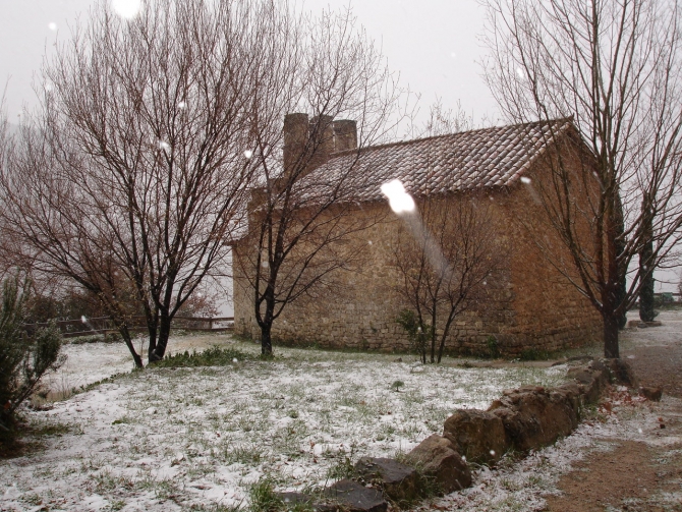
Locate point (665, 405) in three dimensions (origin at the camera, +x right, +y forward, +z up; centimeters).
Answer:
(467, 793, -216)

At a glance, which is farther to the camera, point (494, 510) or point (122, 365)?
point (122, 365)

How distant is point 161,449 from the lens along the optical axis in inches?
181

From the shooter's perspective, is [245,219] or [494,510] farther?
[245,219]

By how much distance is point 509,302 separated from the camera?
13.5 meters

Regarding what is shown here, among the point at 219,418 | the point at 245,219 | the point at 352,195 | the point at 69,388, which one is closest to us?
the point at 219,418

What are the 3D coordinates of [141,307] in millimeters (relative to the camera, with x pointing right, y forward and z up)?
(-3942, 10898, -1028)

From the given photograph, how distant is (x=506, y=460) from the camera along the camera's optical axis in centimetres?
493

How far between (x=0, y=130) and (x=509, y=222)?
13195 millimetres

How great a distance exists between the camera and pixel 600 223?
9.05m

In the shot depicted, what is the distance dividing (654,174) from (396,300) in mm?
7931

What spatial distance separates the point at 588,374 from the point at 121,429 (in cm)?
611

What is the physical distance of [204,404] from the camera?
20.6 ft

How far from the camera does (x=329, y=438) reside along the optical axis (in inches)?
191

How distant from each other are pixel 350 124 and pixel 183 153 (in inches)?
173

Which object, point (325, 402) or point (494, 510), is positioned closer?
point (494, 510)

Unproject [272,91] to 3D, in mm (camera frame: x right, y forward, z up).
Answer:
(-1391, 11141, 3339)

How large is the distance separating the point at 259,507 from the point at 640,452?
4129 millimetres

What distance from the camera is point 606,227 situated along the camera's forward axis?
31.2 ft

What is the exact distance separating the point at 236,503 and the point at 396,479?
1.07 m

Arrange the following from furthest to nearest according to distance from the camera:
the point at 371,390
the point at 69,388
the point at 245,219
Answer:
the point at 245,219 → the point at 69,388 → the point at 371,390

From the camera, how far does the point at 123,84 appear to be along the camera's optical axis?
1009 centimetres

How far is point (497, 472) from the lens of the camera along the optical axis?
184 inches
